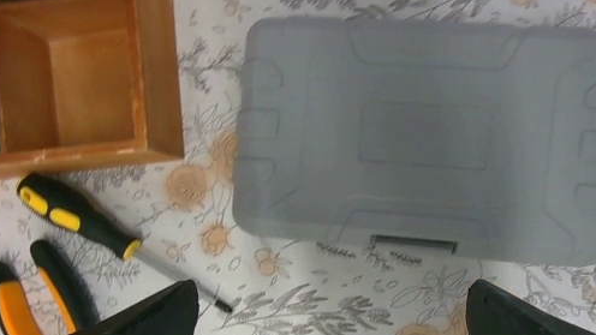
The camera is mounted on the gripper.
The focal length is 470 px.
**Question:** If I wanted my jaws lined up with the grey case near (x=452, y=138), how far would I slide sideways?
**Answer:** 60 millimeters right

**Question:** Before grasping the screwdriver, should you move the gripper right? Yes or no?
**Answer:** no

**Question:** Along the approach direction, how far is the grey case past the fingertips?
**Answer:** 104 millimeters

